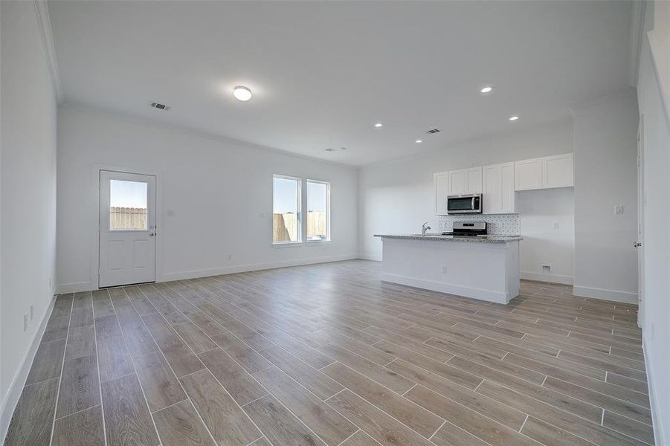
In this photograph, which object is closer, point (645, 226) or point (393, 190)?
point (645, 226)

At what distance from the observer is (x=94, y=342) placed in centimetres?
262

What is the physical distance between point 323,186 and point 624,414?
7286 mm

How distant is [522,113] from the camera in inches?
182

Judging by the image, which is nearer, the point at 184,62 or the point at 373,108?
the point at 184,62

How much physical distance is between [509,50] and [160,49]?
12.1 ft

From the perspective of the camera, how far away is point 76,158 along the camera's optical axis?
4.43 metres

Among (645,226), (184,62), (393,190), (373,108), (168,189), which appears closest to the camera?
(645,226)

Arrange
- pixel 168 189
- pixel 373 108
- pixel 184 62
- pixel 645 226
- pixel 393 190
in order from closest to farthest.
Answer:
pixel 645 226 → pixel 184 62 → pixel 373 108 → pixel 168 189 → pixel 393 190

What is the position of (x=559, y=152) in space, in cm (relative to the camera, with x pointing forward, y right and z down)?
(511, 410, -128)

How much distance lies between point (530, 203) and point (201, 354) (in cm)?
615

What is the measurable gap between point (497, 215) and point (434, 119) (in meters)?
2.61

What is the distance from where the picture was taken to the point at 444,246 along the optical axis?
4.42 m

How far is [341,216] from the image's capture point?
8.58 meters

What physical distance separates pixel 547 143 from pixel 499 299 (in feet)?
11.0

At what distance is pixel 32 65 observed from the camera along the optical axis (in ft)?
7.89

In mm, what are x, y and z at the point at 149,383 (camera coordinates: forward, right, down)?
(1953, -1291, 1117)

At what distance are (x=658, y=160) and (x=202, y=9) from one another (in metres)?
3.45

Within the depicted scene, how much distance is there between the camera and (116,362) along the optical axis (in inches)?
88.5

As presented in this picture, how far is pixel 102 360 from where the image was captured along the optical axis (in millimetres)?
2271

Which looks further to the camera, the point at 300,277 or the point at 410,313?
the point at 300,277

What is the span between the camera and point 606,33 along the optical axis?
2.71 metres

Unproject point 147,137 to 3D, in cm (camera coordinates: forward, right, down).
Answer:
(509, -340, -155)
